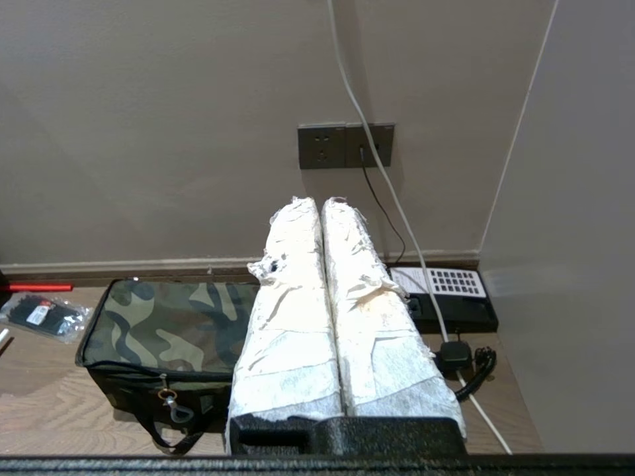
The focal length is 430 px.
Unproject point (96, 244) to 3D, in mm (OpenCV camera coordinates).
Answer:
(-516, 16, 957)

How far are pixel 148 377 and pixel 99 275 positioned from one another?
1.457 feet

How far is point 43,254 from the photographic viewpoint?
3.186 ft

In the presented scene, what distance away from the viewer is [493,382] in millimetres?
843

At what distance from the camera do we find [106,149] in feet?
2.603

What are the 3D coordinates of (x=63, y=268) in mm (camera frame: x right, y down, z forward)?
(-620, 75, 995)

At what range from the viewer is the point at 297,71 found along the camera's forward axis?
0.714 m

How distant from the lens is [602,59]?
1.889 feet

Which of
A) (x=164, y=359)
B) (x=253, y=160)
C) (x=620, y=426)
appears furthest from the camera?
(x=253, y=160)

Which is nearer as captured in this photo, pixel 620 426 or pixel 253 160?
pixel 620 426

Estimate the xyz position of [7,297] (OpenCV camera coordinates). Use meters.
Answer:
(-0.767, 0.148, 0.992)

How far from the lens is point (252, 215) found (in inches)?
36.00

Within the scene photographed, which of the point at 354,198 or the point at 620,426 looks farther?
the point at 354,198

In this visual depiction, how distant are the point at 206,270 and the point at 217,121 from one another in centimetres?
38.1

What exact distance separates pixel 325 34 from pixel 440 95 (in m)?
0.228

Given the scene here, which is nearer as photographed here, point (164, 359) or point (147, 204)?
point (164, 359)

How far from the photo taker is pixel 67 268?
99.5cm

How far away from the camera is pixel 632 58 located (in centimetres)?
52.7

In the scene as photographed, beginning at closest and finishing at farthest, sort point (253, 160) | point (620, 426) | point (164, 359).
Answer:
point (620, 426) → point (164, 359) → point (253, 160)

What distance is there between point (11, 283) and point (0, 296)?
0.128 ft

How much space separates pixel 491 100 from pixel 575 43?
15.7 cm

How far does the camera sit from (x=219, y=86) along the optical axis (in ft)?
2.372

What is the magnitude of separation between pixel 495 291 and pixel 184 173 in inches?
27.13
